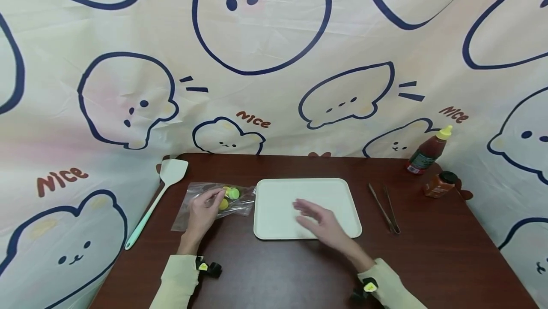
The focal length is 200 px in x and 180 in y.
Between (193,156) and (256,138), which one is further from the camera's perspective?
(193,156)

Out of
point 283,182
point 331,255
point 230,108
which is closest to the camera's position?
point 331,255

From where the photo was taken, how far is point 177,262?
444mm

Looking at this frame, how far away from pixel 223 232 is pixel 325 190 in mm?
333

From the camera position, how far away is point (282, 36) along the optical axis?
42.3 centimetres

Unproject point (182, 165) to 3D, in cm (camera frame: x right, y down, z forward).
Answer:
(-32.6, 3.9, 68.9)

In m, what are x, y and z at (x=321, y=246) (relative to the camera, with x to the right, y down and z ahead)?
(0.113, 0.269, 0.543)

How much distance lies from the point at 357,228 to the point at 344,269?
12.2 centimetres

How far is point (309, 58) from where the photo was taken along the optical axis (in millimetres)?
457

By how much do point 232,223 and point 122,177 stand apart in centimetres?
30.8

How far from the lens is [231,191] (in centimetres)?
62.3

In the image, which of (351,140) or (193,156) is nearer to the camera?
(351,140)

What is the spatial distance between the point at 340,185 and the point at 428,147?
310mm

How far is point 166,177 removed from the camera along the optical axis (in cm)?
68.0

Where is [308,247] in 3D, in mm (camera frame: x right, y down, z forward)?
(78, 269, 538)

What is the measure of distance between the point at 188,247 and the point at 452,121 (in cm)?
85.1

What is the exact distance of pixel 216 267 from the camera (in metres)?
0.479

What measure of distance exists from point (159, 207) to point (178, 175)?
0.121m

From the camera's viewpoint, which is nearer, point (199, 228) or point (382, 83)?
point (199, 228)

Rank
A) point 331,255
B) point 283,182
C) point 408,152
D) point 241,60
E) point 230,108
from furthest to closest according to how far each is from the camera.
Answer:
point 408,152 → point 283,182 → point 230,108 → point 331,255 → point 241,60

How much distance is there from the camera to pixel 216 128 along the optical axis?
66.3 centimetres

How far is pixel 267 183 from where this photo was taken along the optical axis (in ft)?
2.203

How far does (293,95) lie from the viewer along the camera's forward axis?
0.533 meters
